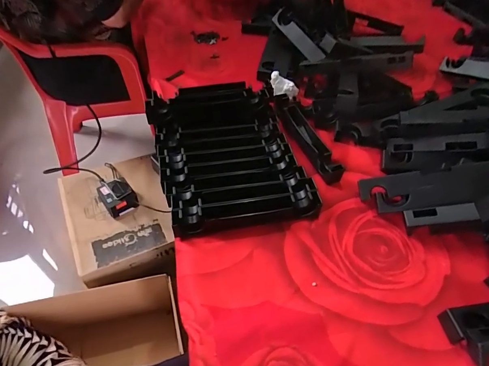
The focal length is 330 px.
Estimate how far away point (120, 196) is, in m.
0.77
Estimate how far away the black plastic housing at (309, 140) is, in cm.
54.5
